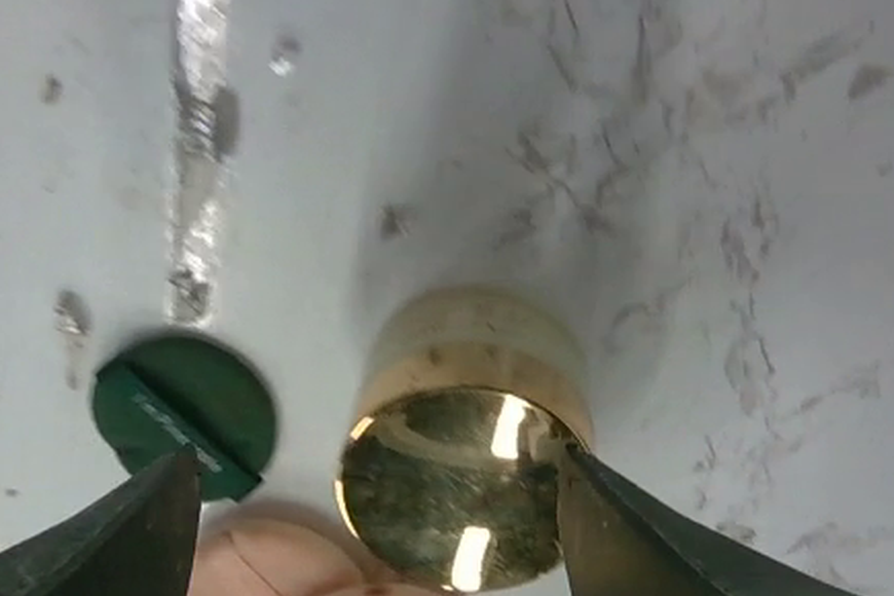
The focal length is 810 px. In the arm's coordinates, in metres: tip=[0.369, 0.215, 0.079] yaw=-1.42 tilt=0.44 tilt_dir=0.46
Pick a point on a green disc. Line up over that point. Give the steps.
Green disc: at (173, 393)
Where the gripper would land: (387, 430)
Error right in the picture ≈ -0.062 m
Error up in the picture ≈ -0.016 m (measured in the arm's xy plane; from this camera angle, the point appears above the landing spot)
Picture right, in the arm's axes = (cos(yaw), sin(yaw)) = (cos(-1.42), sin(-1.42)) = (0.150, -0.989)
Picture up, in the arm's axes = (-sin(yaw), cos(yaw)) = (0.989, 0.150)
Move = error right * picture right + error up * picture up = -0.062 * (0.150, -0.989) + (-0.016) * (0.989, 0.150) = (-0.025, 0.059) m
Target = tip + move = (0.369, 0.215) + (-0.025, 0.059) = (0.344, 0.274) m
Length of the move = sqrt((-0.025)^2 + 0.059^2) = 0.064 m
Already lined up (within 0.02 m)? 0.064 >= 0.02, so no
